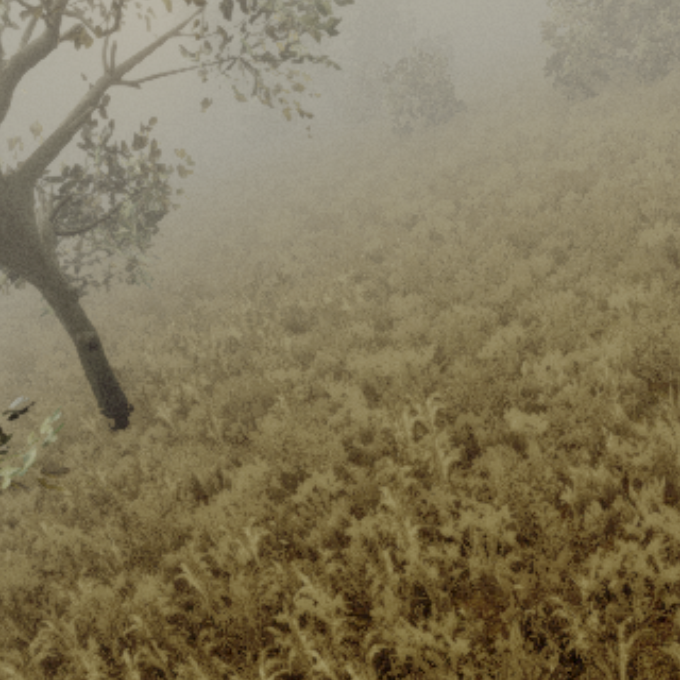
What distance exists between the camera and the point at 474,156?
707 inches

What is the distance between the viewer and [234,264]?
16.9m

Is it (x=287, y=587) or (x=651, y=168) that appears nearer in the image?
(x=287, y=587)

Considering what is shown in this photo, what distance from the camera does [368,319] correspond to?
10225 millimetres

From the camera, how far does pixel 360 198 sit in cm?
1660

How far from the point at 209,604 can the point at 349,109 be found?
1337 inches

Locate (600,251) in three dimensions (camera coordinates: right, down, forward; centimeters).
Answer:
(345, -114, 926)

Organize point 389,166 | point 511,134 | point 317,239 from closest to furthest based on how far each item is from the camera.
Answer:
point 317,239 < point 511,134 < point 389,166

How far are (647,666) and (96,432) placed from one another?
325 inches

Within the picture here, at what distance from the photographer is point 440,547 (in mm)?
5157

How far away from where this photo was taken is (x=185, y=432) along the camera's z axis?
8.46 metres

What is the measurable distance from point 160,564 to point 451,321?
4463mm

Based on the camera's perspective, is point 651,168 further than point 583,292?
Yes

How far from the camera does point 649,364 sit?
21.1ft

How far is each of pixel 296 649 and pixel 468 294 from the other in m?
6.22

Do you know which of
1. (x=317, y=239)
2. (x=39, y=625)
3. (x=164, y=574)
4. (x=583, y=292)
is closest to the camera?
(x=39, y=625)

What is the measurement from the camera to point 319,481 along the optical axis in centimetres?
637

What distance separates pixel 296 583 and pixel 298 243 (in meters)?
12.5

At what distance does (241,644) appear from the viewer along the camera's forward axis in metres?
5.01

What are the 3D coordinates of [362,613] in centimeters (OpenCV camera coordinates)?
(17, 218, 524)

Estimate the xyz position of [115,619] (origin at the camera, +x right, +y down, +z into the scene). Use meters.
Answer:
(-1.87, 2.33, 5.43)

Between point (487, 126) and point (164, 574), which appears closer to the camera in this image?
point (164, 574)
